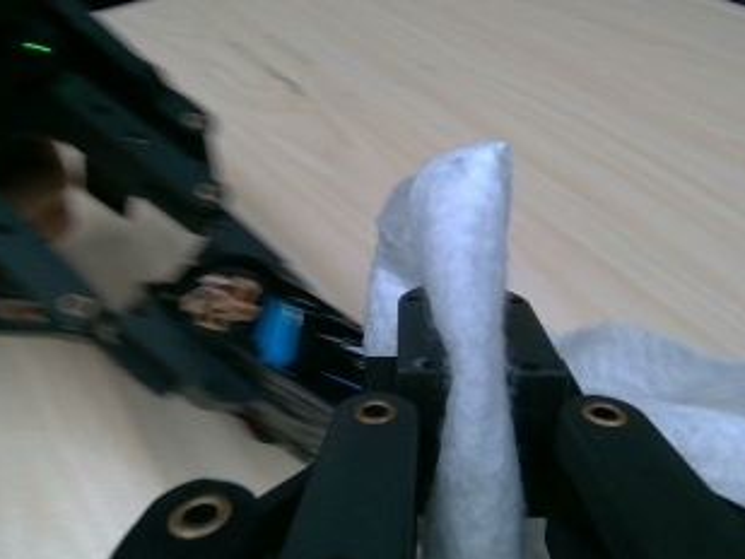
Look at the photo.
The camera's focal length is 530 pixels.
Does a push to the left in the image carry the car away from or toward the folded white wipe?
away from
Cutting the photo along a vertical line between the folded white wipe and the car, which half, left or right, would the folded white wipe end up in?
right
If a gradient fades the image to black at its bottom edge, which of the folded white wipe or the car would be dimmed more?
the car
